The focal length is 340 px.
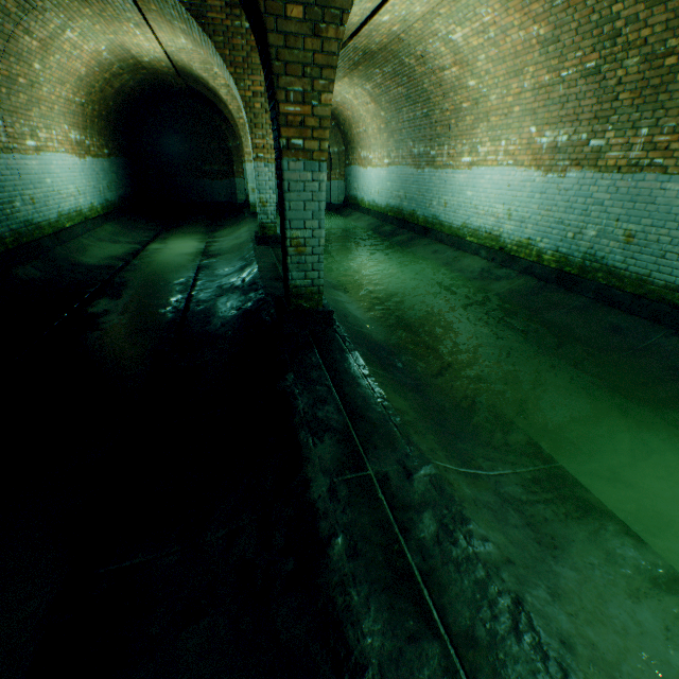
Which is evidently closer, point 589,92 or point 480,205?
point 589,92

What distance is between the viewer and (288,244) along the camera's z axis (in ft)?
12.0

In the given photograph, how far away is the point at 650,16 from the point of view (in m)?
4.07

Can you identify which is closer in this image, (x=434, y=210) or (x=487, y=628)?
(x=487, y=628)

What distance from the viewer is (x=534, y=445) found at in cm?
295

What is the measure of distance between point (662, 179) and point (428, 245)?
5393mm

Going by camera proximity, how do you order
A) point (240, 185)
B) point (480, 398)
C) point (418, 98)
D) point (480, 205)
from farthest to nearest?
1. point (240, 185)
2. point (418, 98)
3. point (480, 205)
4. point (480, 398)

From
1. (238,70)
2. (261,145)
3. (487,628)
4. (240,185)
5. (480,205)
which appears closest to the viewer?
(487,628)

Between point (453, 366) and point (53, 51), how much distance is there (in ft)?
33.6

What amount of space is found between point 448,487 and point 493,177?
7.43 metres

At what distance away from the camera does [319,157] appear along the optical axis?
11.0 ft

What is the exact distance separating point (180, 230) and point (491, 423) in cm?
1281

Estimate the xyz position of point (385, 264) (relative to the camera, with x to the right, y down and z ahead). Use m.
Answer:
(1.21, -1.97, 8.94)

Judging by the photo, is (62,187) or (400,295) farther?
(62,187)

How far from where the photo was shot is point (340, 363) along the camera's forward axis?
3404 millimetres

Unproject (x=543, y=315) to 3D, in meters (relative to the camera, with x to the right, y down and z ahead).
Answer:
(3.32, -0.39, 5.52)

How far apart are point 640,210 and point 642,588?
4993mm

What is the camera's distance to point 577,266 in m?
5.77

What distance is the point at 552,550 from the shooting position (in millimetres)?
2051

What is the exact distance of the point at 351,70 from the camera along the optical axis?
9719mm

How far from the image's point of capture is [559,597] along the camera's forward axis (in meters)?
1.73

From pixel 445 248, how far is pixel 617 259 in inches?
167

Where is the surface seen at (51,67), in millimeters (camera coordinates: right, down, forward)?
(-6280, -5933, 7402)
